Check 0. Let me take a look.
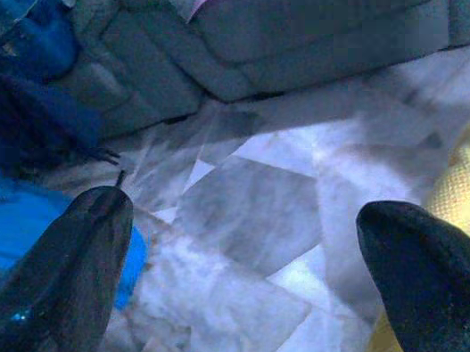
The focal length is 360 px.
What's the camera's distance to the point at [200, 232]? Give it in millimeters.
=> 1090
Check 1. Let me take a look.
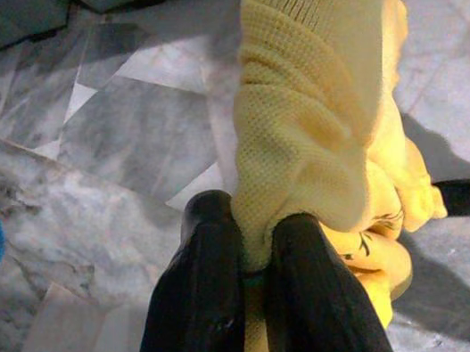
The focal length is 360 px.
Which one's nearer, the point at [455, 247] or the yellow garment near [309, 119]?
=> yellow garment near [309, 119]
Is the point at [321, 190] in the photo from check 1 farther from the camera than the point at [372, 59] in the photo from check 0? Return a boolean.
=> False
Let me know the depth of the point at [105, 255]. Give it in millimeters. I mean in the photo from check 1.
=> 898
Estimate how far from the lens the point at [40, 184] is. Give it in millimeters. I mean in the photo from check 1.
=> 1035
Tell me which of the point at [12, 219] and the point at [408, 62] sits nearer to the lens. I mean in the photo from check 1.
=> point at [408, 62]
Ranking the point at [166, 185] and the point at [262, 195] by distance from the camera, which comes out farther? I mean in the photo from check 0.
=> point at [166, 185]
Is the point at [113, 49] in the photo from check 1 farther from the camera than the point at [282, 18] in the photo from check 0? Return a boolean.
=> True
